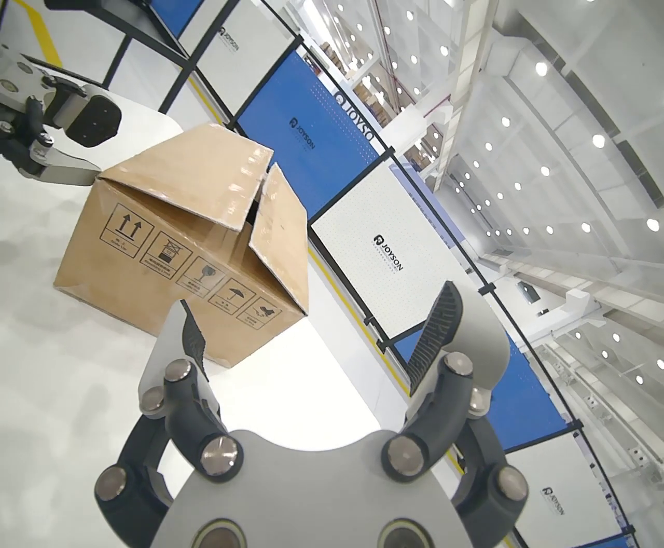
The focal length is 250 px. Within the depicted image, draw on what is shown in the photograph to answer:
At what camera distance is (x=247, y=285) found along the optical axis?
0.880 ft

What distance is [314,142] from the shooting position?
2521mm

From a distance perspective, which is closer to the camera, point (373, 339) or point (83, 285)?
point (83, 285)

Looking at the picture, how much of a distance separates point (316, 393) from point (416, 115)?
4.82m

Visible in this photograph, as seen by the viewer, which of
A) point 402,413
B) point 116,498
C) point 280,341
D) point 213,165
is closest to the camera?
point 116,498

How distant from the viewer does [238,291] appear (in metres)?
0.27

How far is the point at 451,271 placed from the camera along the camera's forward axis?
2263mm

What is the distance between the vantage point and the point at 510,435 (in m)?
2.26

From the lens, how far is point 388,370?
238.8 centimetres

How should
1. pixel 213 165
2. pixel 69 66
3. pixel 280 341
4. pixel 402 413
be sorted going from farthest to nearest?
pixel 402 413, pixel 69 66, pixel 280 341, pixel 213 165

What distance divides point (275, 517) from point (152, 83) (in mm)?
2961

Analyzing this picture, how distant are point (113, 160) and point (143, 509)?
57.2 cm

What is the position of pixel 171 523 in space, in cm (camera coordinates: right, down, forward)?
(-3.0, 4.7, 4.7)

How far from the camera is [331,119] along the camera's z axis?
94.89 inches

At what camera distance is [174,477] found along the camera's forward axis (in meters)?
0.26

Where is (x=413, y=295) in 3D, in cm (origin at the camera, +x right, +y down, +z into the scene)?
(86.1, 15.1, 243.2)

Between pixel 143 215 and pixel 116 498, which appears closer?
pixel 116 498

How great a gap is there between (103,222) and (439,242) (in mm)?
2409

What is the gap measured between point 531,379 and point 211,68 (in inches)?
180.65

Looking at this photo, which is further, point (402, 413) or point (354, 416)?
point (402, 413)

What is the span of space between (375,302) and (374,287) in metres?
0.16

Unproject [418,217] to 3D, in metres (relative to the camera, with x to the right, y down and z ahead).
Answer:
(0.869, -0.575, 2.286)

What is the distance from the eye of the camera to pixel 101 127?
0.24m
